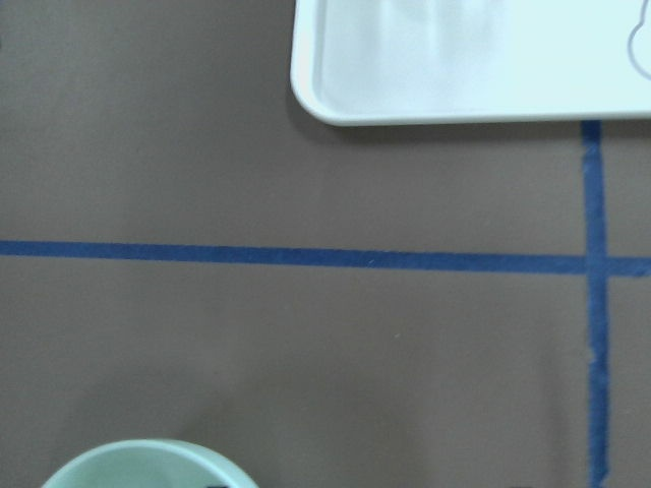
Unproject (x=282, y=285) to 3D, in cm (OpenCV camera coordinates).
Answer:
(-2.5, 2.4, 26.6)

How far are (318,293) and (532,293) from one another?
111 mm

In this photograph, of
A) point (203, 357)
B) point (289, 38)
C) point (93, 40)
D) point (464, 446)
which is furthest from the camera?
point (93, 40)

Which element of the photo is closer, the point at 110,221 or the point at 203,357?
the point at 203,357

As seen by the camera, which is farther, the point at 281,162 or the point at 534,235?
the point at 281,162

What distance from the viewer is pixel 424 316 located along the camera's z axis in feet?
0.81

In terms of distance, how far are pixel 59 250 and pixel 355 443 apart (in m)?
0.22

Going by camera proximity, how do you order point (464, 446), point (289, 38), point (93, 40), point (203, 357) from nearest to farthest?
point (464, 446) < point (203, 357) < point (289, 38) < point (93, 40)

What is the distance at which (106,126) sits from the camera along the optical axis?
30.7 cm

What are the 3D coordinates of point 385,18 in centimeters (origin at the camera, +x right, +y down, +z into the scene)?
(3.5, -13.3, 27.9)

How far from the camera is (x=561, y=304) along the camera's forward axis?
237mm

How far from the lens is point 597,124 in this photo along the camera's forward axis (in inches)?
9.74

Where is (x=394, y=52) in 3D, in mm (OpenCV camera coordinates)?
(39, -111, 274)

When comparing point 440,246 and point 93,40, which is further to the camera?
point 93,40

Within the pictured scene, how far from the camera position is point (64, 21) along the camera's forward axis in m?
0.33

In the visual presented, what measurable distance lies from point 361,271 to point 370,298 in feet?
0.05

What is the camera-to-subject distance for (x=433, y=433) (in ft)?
0.78

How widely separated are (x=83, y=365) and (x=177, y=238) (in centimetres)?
9.4

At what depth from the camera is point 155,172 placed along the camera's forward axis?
0.29 metres

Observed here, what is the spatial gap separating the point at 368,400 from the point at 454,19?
0.22 m

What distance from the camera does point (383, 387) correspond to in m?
0.25

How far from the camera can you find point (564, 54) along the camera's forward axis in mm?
255

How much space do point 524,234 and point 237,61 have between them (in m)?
0.20
